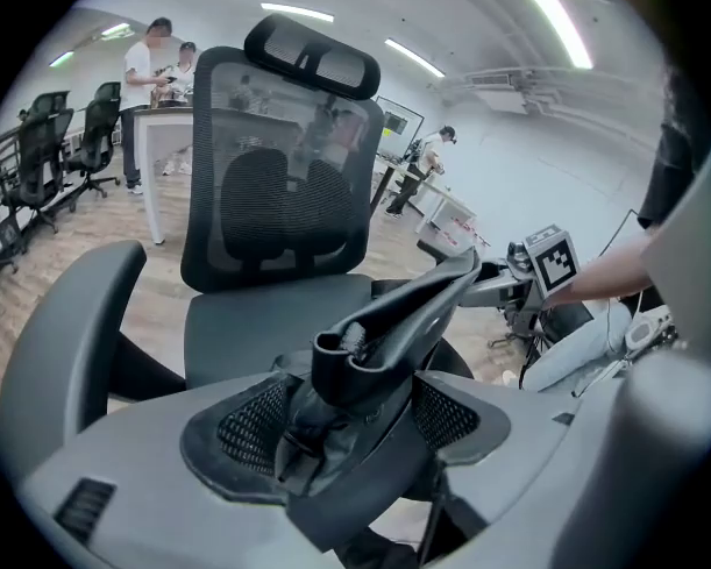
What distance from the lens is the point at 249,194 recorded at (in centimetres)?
29.5

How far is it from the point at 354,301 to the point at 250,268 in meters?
0.257

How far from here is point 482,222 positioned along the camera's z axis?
255.1 cm

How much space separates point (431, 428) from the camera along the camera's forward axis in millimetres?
80

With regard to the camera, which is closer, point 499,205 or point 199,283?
point 199,283

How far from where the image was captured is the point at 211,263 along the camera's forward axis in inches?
11.47

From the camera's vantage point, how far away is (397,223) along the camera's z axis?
2639mm

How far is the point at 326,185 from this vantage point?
39.4cm

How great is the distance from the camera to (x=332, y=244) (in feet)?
1.547

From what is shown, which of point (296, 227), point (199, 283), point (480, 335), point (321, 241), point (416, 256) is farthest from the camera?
point (416, 256)

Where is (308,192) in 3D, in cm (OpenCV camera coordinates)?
(-10.8, -21.5, 37.4)

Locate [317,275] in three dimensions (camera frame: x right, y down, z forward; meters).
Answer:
(-0.108, -0.026, 0.488)

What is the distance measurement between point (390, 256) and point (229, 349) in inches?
63.80

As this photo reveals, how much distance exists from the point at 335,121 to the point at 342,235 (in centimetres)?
30.3

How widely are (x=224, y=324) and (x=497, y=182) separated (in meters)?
3.806

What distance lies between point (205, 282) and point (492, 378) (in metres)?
1.718

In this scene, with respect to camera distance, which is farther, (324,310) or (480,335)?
(480,335)

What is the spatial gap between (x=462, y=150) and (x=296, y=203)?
441.0 cm

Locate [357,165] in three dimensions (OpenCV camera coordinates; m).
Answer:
(0.007, -0.324, 0.424)

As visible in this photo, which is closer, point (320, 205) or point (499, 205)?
point (320, 205)

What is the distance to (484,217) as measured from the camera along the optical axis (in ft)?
8.249

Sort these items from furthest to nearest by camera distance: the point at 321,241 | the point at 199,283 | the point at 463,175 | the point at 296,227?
1. the point at 463,175
2. the point at 321,241
3. the point at 296,227
4. the point at 199,283

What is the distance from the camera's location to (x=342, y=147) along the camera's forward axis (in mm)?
379
